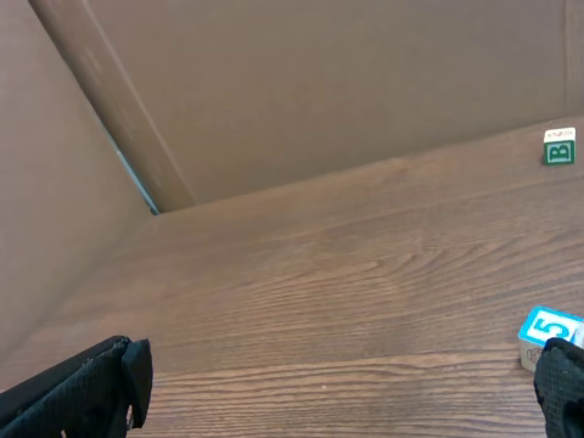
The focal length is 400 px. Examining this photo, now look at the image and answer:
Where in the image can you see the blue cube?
(551, 331)

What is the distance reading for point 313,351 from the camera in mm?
331

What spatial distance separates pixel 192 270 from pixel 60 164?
325 millimetres

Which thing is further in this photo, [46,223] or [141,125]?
[141,125]

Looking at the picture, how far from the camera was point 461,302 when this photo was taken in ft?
1.019

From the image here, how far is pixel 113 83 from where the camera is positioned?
72.9 centimetres

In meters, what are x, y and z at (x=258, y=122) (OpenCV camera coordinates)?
(-0.055, -0.162, 0.671)

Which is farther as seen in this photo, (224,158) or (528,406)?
(224,158)

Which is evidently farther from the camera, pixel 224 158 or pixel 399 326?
pixel 224 158

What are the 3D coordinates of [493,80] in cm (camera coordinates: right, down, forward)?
(27.7, -19.0, 51.9)

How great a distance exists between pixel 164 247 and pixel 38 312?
7.51 inches

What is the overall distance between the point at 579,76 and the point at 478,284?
0.368m

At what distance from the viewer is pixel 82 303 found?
57.5cm

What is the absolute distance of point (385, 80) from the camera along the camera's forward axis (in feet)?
1.858

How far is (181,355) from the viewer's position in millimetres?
392

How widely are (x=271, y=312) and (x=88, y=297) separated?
0.328 metres

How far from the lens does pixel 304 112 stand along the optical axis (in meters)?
0.633

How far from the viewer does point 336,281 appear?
397mm
